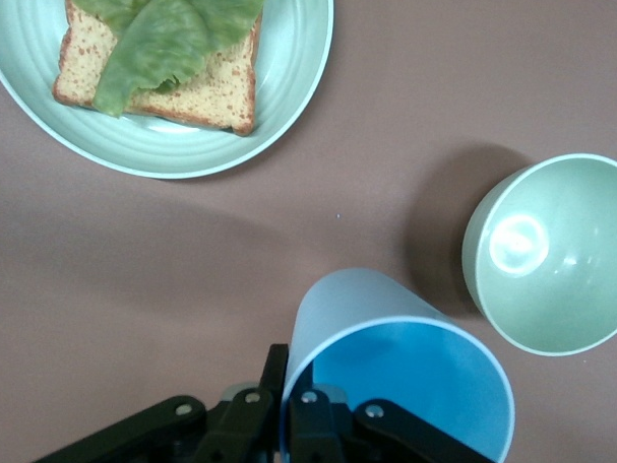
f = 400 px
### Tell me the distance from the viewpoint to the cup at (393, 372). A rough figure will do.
8 inches

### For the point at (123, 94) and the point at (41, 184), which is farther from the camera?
the point at (41, 184)

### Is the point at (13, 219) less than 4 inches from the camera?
no

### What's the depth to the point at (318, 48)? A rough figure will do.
10 inches

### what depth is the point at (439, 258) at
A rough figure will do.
12 inches

